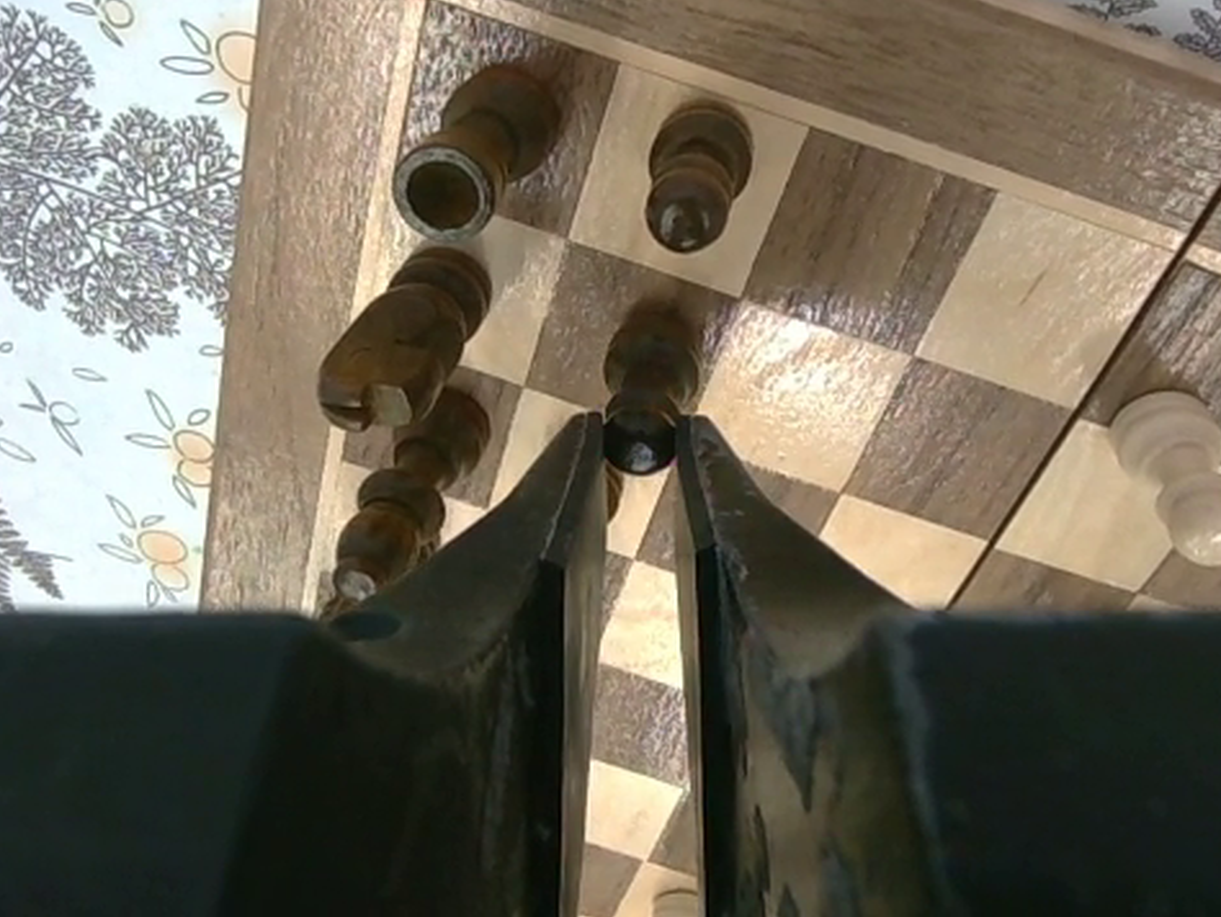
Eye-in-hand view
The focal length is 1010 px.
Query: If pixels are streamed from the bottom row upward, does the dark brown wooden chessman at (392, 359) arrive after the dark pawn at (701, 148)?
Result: no
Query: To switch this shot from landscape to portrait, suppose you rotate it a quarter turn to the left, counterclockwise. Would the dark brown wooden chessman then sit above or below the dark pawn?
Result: below
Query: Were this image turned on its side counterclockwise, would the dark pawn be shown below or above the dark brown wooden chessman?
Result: above
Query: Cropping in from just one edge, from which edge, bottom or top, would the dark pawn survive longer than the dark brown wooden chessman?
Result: bottom
